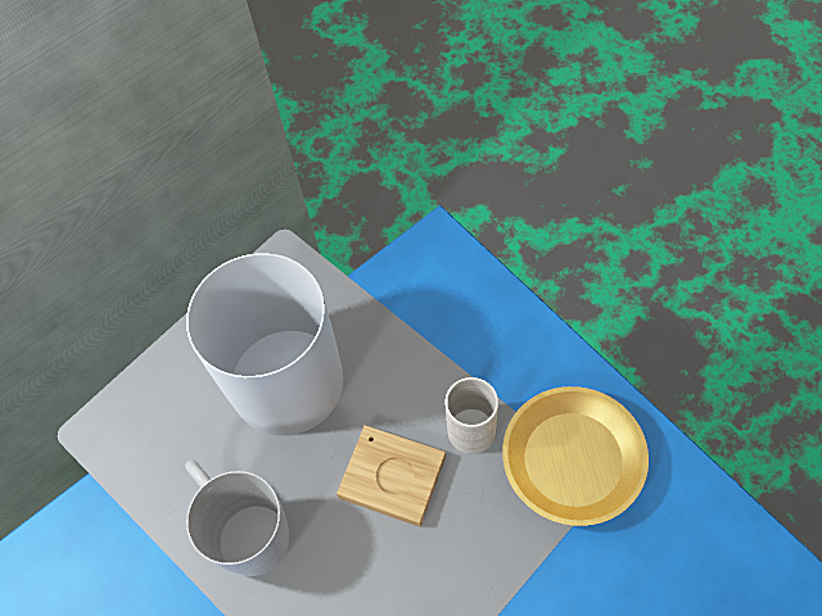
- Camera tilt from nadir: 27°
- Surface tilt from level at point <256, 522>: 0°
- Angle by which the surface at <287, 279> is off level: 90°
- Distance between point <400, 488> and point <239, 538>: 139 mm
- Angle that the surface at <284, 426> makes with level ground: 88°
